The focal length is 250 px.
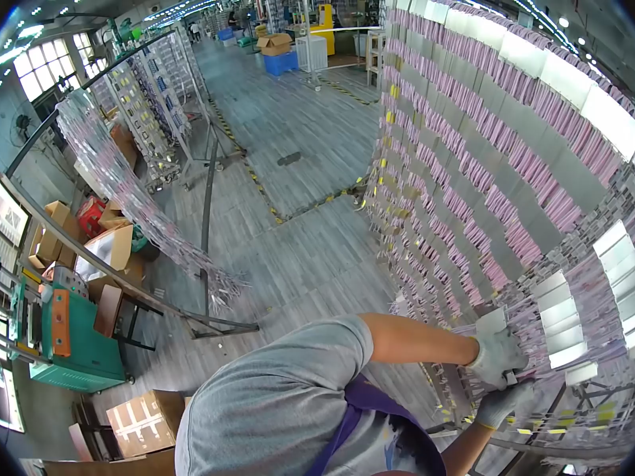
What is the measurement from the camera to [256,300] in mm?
1511

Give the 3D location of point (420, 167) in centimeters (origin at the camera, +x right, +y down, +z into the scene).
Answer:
(43.1, -29.9, 93.9)

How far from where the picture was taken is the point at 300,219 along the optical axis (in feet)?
6.275

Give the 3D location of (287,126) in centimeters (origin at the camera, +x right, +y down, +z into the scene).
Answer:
(-33.0, -122.5, 249.1)

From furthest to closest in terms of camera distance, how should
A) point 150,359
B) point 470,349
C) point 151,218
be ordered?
point 150,359, point 151,218, point 470,349

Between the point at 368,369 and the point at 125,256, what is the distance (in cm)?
172.5

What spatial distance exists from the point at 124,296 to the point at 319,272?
4.253ft

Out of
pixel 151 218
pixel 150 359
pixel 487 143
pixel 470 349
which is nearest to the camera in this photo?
pixel 470 349

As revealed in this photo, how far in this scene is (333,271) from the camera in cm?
161.2

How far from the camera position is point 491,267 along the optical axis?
2.002 feet

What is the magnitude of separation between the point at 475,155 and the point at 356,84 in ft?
10.146

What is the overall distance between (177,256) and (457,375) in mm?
1277

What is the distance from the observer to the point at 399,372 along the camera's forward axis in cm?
120.4

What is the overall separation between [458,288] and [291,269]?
3.619 feet

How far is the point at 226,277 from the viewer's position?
149.0 centimetres

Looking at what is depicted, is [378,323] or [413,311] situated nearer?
[378,323]

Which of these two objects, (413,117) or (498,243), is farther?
(413,117)

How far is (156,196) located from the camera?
2046mm

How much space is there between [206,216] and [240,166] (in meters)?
0.893

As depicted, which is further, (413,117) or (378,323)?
(413,117)

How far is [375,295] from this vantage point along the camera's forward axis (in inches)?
58.62

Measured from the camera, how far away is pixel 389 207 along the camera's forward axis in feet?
4.485

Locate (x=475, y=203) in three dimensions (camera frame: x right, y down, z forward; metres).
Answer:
(0.503, -0.112, 0.657)
